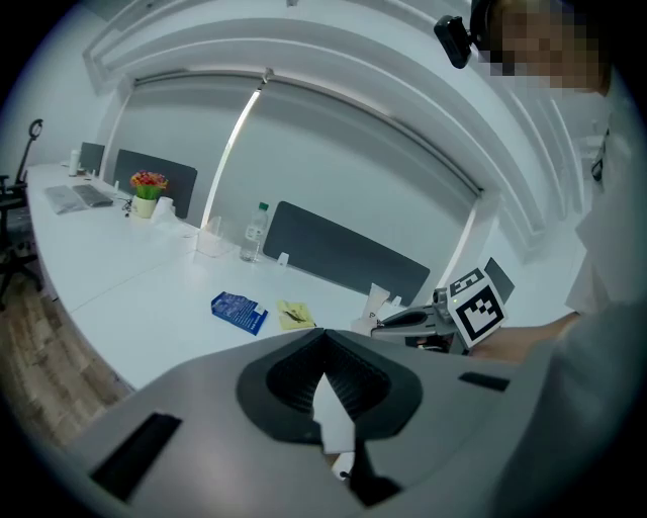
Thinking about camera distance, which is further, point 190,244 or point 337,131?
point 337,131

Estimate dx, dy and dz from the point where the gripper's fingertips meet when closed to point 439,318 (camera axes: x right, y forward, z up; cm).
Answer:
(15.8, 7.0, -3.7)

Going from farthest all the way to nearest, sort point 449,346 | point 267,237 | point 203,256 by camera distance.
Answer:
point 267,237
point 203,256
point 449,346

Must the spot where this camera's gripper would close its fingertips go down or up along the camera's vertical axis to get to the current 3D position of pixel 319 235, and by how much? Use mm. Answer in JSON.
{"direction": "up", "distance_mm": 135}

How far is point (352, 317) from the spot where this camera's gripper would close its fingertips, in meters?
0.412

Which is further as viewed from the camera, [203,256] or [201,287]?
[203,256]

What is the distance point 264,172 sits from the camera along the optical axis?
79.6 cm

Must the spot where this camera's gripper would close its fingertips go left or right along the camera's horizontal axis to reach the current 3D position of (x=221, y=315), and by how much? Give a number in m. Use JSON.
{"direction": "left", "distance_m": 0.211}

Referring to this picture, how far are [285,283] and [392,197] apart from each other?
0.802 m

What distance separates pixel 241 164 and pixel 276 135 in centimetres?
27.2

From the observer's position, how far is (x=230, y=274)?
1.359 ft

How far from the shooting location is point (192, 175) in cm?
49.5

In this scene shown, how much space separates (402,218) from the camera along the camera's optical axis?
0.900 m

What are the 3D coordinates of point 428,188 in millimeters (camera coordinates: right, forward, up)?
(699, 856, 446)

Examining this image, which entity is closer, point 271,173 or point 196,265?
point 196,265

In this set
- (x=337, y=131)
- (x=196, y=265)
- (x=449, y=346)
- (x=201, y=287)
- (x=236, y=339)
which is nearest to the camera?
(x=449, y=346)

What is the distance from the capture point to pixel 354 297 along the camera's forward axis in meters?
0.635

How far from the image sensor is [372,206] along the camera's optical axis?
0.875 metres

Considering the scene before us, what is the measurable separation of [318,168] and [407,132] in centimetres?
62.9

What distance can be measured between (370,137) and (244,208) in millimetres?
879

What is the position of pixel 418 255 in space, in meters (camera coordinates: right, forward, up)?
(0.666, 0.975, 0.000)

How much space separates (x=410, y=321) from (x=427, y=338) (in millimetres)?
60

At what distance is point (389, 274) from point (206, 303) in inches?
27.56

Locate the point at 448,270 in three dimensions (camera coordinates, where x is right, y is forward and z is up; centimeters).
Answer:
(98.7, 100.8, -12.0)

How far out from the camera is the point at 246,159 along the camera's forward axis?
76.6 cm

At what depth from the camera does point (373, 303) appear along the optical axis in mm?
241

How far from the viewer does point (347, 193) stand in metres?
0.850
